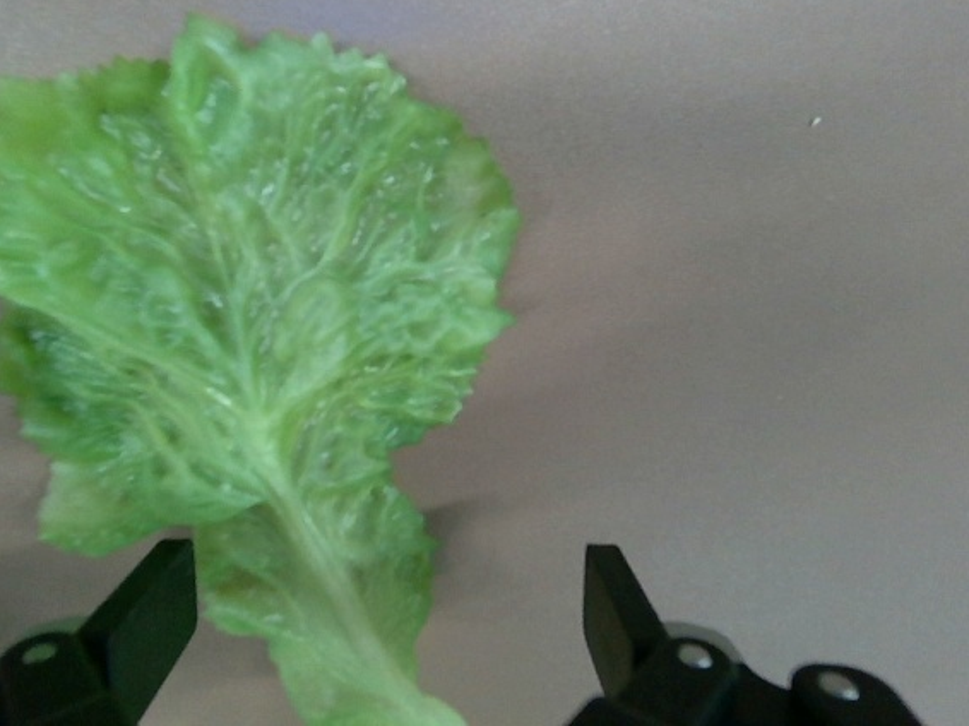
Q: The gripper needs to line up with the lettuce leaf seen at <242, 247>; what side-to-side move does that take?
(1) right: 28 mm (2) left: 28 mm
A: (2)
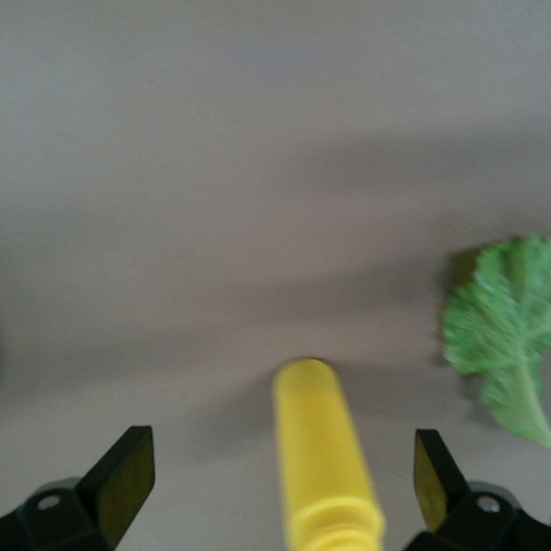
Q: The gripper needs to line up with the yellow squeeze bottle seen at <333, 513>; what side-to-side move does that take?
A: right: 19 mm
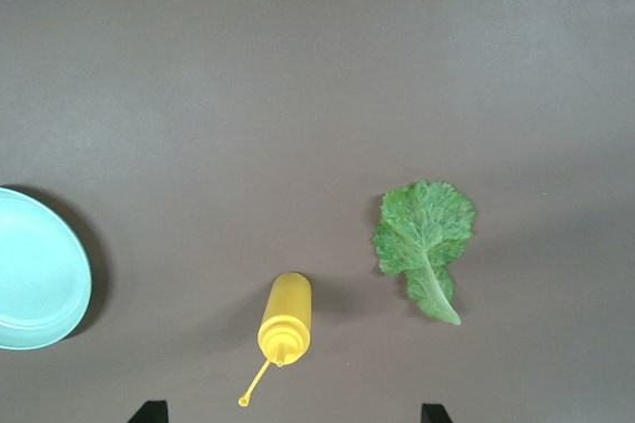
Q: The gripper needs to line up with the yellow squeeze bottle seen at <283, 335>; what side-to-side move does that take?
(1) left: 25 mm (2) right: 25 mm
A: (1)
